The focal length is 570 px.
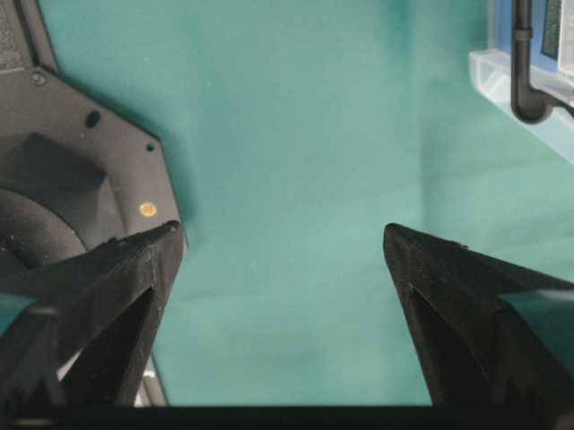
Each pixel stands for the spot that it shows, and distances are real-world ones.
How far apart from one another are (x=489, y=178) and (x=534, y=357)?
362mm

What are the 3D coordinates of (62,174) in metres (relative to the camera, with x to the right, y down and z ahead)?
(-0.147, -0.025, 0.388)

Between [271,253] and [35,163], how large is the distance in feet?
0.592

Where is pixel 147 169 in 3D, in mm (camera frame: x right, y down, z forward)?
(-89, -28, 389)

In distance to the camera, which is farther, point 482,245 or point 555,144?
point 482,245

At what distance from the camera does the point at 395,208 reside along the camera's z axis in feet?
1.414

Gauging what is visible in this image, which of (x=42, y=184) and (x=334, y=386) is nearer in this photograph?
(x=42, y=184)

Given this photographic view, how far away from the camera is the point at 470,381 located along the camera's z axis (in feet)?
0.406

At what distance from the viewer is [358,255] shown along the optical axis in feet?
1.469

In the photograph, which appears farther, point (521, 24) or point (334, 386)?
point (334, 386)

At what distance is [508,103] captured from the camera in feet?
1.138

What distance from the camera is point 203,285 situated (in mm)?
450

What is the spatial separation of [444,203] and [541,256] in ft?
0.334

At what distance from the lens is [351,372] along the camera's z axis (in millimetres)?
501

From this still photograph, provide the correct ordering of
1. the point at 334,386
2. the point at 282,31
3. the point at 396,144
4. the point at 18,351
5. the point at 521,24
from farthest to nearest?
the point at 334,386, the point at 396,144, the point at 282,31, the point at 521,24, the point at 18,351

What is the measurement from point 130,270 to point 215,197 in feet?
0.963

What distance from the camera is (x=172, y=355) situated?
1.571 ft

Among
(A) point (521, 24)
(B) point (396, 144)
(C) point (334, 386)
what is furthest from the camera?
(C) point (334, 386)

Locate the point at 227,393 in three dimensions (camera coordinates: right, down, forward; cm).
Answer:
(-4.4, 16.1, 50.3)

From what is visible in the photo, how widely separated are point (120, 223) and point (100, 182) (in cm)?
3.4

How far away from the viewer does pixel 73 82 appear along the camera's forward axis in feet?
1.218

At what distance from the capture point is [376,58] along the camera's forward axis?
14.95 inches

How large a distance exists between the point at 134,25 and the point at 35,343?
0.307 meters
